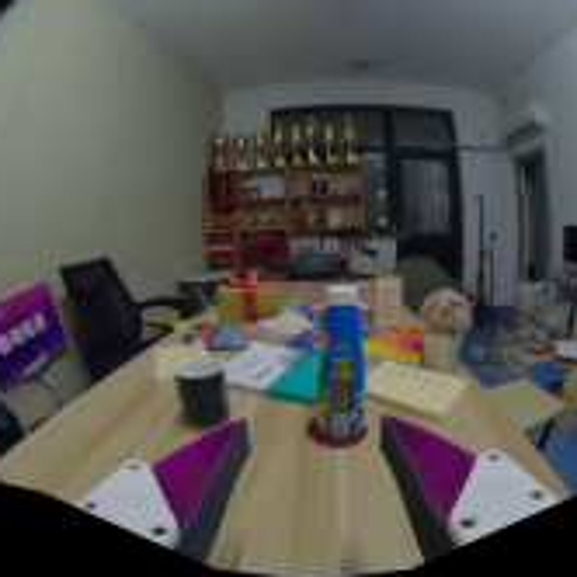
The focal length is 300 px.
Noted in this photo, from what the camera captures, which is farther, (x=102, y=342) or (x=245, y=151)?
(x=245, y=151)

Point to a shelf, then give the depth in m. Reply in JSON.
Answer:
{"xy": [290, 196], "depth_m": 3.216}

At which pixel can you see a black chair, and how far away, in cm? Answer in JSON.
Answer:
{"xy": [106, 318], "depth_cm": 148.8}

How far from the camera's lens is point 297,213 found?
331.7cm

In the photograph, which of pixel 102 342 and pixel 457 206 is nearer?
pixel 102 342

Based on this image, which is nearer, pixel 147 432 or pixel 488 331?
pixel 147 432

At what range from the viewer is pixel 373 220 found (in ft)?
11.216

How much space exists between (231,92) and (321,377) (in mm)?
4012

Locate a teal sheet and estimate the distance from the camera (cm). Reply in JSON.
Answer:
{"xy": [297, 380], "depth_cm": 56.8}

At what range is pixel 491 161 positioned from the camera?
2.981 metres

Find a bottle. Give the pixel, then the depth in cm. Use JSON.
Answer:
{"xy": [342, 370], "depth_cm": 38.5}

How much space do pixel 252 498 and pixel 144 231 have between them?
241.6 cm

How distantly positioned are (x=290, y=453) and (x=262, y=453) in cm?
4.0

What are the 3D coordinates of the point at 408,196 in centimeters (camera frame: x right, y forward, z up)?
(140.2, 330.3, 111.6)

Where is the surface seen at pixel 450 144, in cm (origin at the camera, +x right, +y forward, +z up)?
(194.6, 305.9, 182.9)

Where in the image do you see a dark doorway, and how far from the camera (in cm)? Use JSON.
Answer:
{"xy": [422, 189], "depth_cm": 326.1}

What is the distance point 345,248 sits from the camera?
3257 mm

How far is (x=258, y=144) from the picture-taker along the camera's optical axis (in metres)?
3.248

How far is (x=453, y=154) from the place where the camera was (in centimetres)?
309.1

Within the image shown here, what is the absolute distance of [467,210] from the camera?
3.175m

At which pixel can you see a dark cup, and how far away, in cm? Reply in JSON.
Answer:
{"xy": [199, 391], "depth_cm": 41.3}

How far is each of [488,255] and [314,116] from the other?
277.8 cm

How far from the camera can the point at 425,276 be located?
2.823 metres
